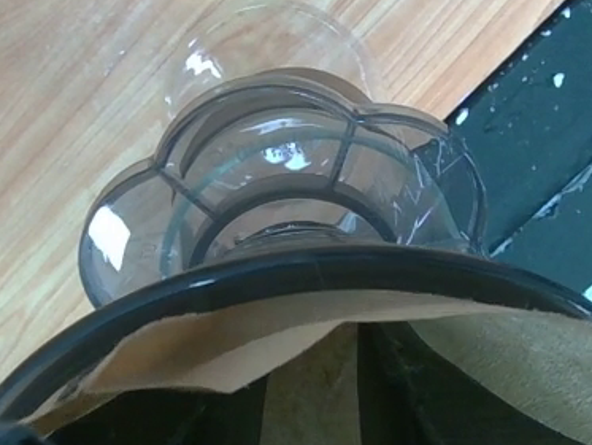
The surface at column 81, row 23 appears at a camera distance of 26.2 cm.
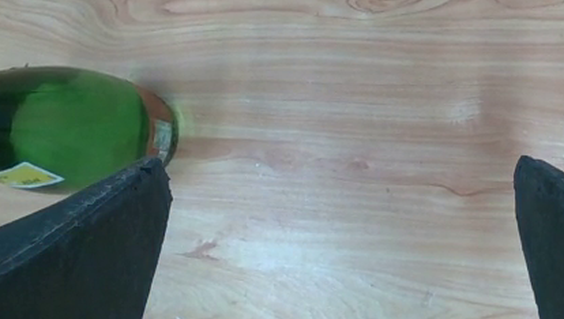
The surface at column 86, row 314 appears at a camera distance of 11.0 cm.
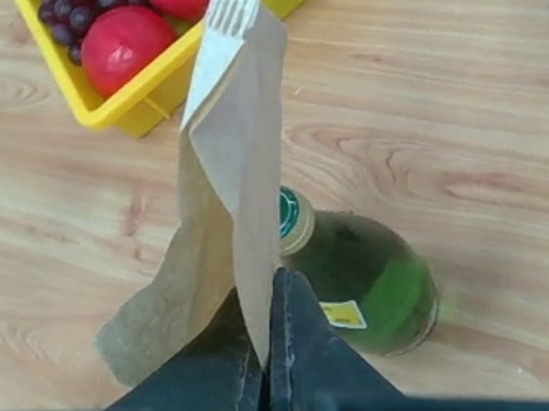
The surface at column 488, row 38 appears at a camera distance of 48.2 cm.
